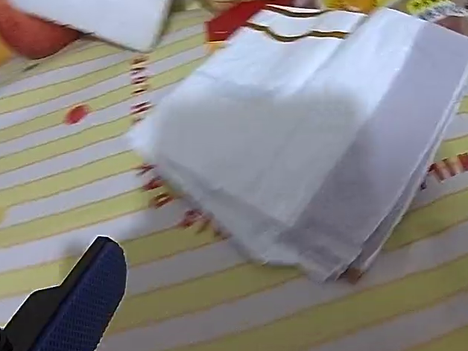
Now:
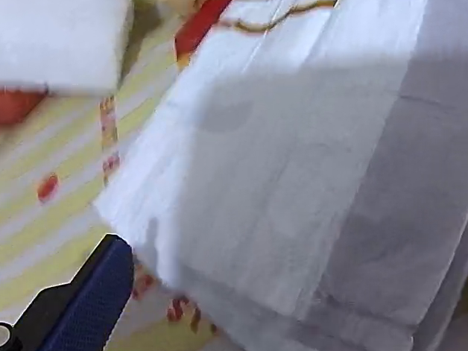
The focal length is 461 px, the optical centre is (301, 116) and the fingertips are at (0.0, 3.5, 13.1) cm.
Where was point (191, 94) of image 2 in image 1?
[222, 71]
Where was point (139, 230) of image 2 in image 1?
[166, 162]
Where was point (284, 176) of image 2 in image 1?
[290, 141]
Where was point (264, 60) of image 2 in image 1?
[285, 62]
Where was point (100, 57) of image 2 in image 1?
[147, 22]
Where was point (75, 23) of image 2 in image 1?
out of view
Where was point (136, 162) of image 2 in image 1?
[168, 111]
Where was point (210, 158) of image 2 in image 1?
[235, 120]
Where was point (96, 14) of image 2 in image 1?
out of view
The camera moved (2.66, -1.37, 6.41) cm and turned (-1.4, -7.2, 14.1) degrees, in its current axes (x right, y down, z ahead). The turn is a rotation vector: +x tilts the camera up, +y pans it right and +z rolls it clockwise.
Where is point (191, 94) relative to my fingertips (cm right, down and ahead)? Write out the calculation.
In image 1: (222, 71)
Lens distortion: small
With the camera's turn undone = (222, 71) rotated by (1.4, 7.2, -14.1) degrees = (270, 74)
Shift in x = 270 - 191 = 79 px
Pixels from centre = 270 - 301 = -31 px
Depth = (focal length × move right - pixels from centre × move ahead) / shift = (461 × 2.66 - (-31) × 6.41) / 79 = (1226.26 - (-198.71)) / 79 = 1424.97 / 79 = 18.0 cm
Right of the camera = (x - centre x) × depth / focal length = (191 - 301) × 18.0 / 461 = -4.3 cm
Down from the camera = (y - centre y) × depth / focal length = (94 - 116) × 18.0 / 461 = -0.9 cm
From the fingertips = (right, down, depth) - fingertips = (-4.3, -0.9, 18.0) - (0.0, 3.5, 13.1) = (-4.3, -4.4, 4.9) cm
Would closing now pinch that exact spot? no
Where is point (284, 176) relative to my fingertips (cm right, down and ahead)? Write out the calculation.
In image 1: (290, 141)
Lens distortion: small
With the camera's turn undone = (290, 141) rotated by (1.4, 7.2, -14.1) degrees = (353, 125)
Shift in x = 353 - 284 = 69 px
Pixels from centre = 353 - 301 = 52 px
Depth = (focal length × move right - pixels from centre × move ahead) / shift = (461 × 2.66 - 52 × 6.41) / 69 = (1226.26 - 333.32) / 69 = 892.94 / 69 = 12.9 cm
Right of the camera = (x - centre x) × depth / focal length = (284 - 301) × 12.9 / 461 = -0.5 cm
Down from the camera = (y - centre y) × depth / focal length = (176 - 116) × 12.9 / 461 = 1.7 cm
From the fingertips = (right, down, depth) - fingertips = (-0.5, 1.7, 12.9) - (0.0, 3.5, 13.1) = (-0.5, -1.8, -0.2) cm
Would closing now pinch that exact spot? maybe
